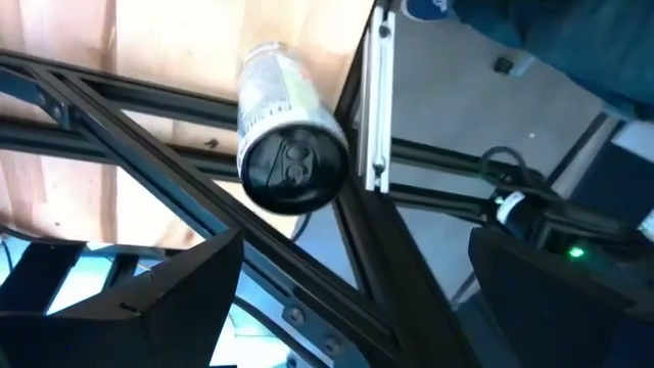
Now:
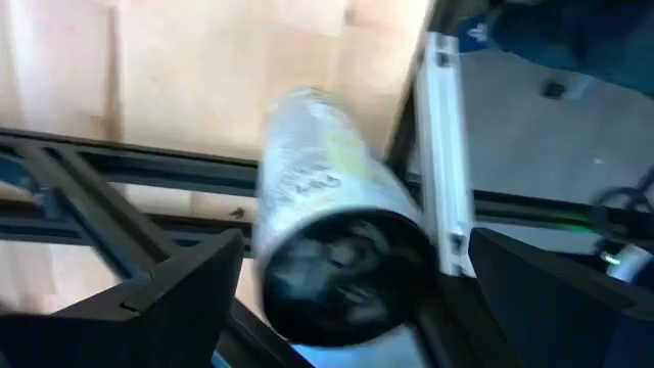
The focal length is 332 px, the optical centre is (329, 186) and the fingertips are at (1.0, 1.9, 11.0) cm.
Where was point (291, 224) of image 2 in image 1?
[263, 130]
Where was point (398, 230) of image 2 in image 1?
[329, 143]
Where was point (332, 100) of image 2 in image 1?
[295, 55]
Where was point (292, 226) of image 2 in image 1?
[264, 131]
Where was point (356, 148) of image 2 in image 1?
[310, 93]
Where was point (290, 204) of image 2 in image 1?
[263, 120]
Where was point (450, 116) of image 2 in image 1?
[384, 78]
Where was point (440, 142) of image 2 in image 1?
[376, 97]
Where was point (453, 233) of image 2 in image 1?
[377, 163]
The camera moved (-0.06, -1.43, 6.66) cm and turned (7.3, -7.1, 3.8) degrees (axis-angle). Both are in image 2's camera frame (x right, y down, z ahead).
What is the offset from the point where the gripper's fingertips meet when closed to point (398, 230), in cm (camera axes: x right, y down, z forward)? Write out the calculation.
Same point in image 1: (329, 143)
Lens distortion: small
With the camera's turn undone = (329, 143) rotated by (-7.3, 7.1, -3.8) degrees = (369, 184)
Parallax in y = 184 - 230 = -46 px
Pixels from centre = 184 - 186 = -2 px
Depth = (focal length * move down - pixels from centre * move ahead) / parallax = (332 * (-1.43) - (-2) * 6.66) / (-46) = (-474.76 - (-13.32)) / (-46) = -461.44 / (-46) = 10.0 cm
Right of the camera = (x - centre x) * depth / focal length = (398 - 329) * 10.0 / 332 = 2.1 cm
Down from the camera = (y - centre y) * depth / focal length = (230 - 186) * 10.0 / 332 = 1.3 cm
From the fingertips = (right, down, depth) - fingertips = (2.1, 1.3, 10.0) - (1.0, 1.9, 11.0) = (1.1, -0.6, -1.0) cm
Would closing now pinch that exact spot? yes
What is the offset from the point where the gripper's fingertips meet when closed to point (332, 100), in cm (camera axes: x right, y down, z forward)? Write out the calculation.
Same point in image 1: (295, 55)
Lens distortion: small
With the camera's turn undone = (295, 55) rotated by (-7.3, 7.1, -3.8) degrees = (330, 104)
Parallax in y = 104 - 100 = 4 px, too small to triangulate
Depth: about 22.6 cm
Right of the camera = (x - centre x) * depth / focal length = (332 - 329) * 22.6 / 332 = 0.2 cm
Down from the camera = (y - centre y) * depth / focal length = (100 - 186) * 22.6 / 332 = -5.9 cm
From the fingertips = (right, down, depth) - fingertips = (0.2, -5.9, 22.6) - (1.0, 1.9, 11.0) = (-0.8, -7.8, 11.6) cm
Would closing now pinch that exact spot? no
